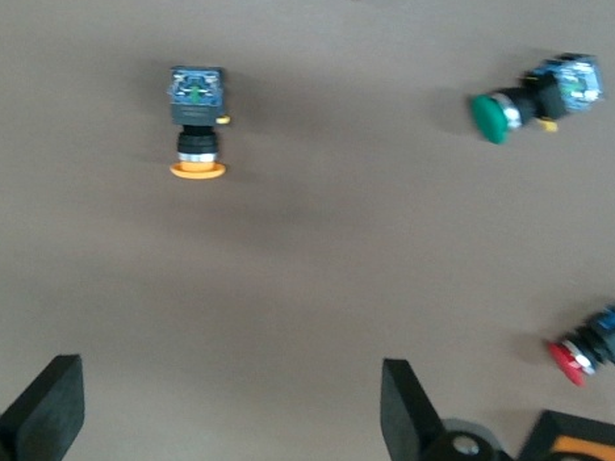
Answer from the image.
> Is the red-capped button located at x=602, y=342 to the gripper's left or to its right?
Right, that's it.
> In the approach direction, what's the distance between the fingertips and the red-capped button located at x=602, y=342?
Still 237 mm.
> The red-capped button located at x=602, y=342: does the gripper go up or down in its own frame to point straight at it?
The gripper should go down.
